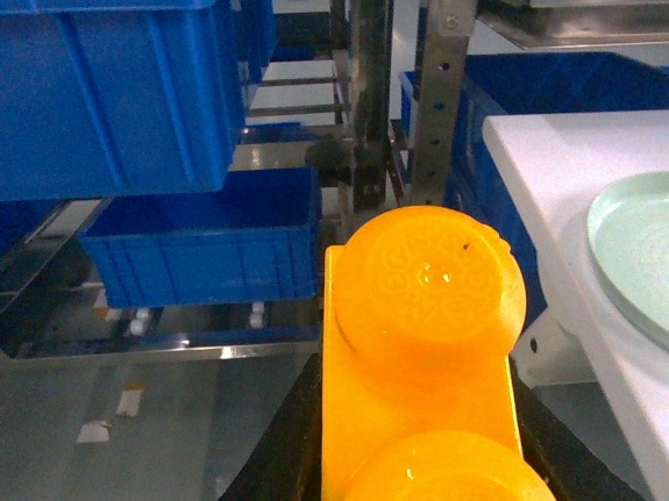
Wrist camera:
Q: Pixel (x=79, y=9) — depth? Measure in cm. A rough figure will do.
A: 35 cm
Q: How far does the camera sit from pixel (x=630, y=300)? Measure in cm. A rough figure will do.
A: 27 cm
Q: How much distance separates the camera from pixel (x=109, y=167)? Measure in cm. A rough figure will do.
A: 43 cm
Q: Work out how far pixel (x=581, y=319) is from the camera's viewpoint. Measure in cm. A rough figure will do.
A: 30 cm
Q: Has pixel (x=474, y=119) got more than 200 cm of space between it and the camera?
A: No
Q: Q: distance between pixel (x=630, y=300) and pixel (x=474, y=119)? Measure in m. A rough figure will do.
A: 0.47 m
